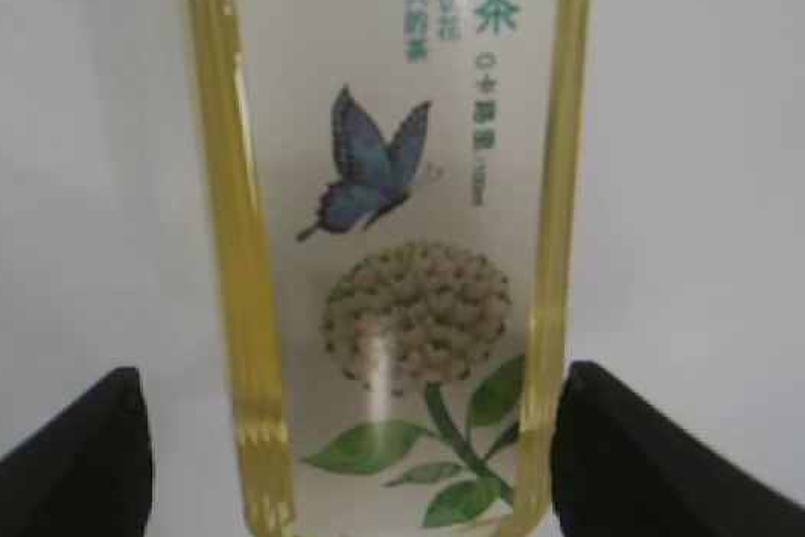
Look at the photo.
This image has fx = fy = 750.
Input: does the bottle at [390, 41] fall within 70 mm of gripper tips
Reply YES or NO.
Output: YES
